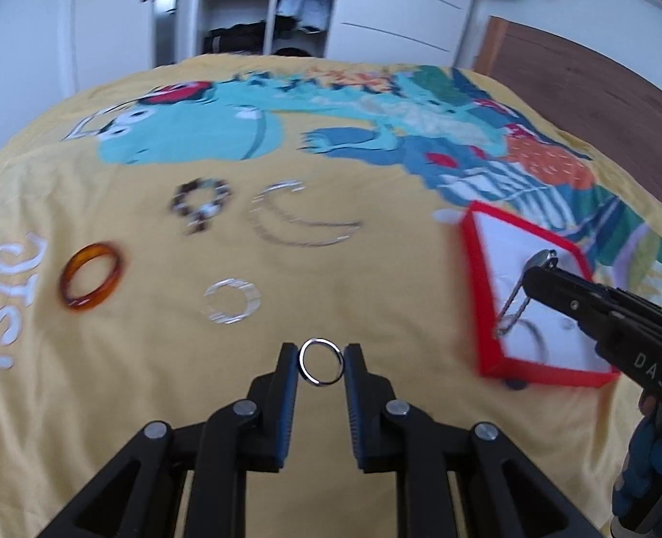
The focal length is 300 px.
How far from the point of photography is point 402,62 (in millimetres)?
1256

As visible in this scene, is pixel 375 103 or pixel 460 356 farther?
pixel 375 103

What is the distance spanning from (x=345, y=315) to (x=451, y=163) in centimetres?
37.6

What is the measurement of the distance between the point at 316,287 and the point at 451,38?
1.737 metres

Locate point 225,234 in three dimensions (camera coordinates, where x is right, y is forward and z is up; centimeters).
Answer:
(-9.8, 26.2, 3.3)

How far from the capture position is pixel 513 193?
437 mm

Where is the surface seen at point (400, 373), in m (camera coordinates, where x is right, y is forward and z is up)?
(0.051, 0.203, -0.076)

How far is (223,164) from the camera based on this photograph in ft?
1.111

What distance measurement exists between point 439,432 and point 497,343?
6.74 inches

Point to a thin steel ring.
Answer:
[321,368]

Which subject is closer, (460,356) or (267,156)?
(460,356)

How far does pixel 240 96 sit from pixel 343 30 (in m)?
1.002

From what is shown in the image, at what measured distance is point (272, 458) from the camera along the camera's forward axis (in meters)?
0.064

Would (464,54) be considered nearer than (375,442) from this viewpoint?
No

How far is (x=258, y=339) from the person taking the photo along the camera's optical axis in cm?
20.3

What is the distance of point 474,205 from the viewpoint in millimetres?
319

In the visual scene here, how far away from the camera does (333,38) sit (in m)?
1.112

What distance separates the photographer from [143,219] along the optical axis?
256 millimetres
